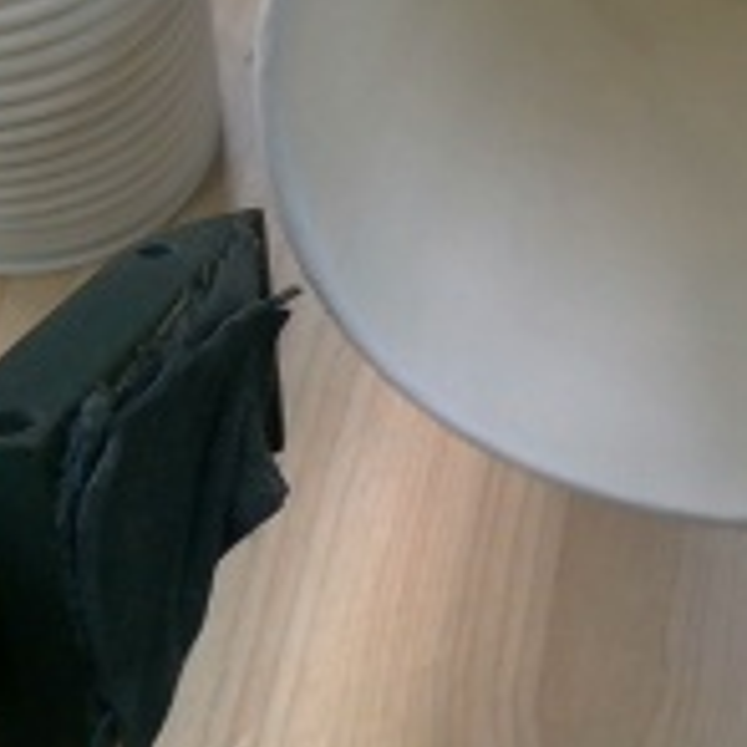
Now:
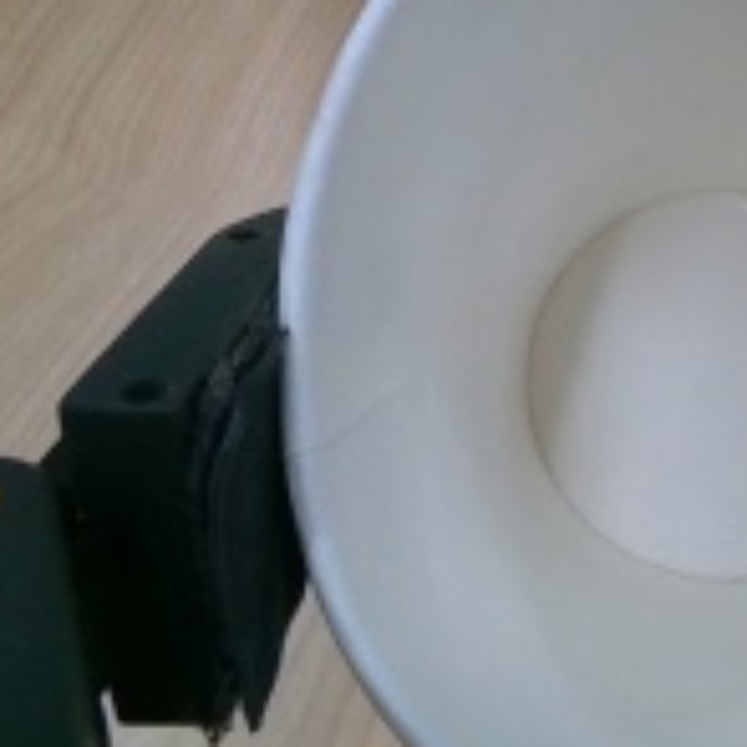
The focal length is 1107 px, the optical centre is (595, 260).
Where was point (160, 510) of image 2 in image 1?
on the gripper
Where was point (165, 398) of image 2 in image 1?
on the gripper
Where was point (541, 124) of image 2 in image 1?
out of view
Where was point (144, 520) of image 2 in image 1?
on the gripper
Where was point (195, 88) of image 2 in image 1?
out of view
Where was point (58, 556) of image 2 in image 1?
on the gripper
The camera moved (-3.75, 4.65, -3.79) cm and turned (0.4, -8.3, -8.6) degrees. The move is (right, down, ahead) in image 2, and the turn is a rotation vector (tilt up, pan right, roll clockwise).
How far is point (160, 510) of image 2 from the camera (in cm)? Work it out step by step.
Same point in image 1: it moves with the camera, so can't triangulate
Depth by eye ~ 7.0 cm
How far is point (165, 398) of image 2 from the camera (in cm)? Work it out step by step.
Same point in image 1: it moves with the camera, so can't triangulate
Depth by eye ~ 7.0 cm
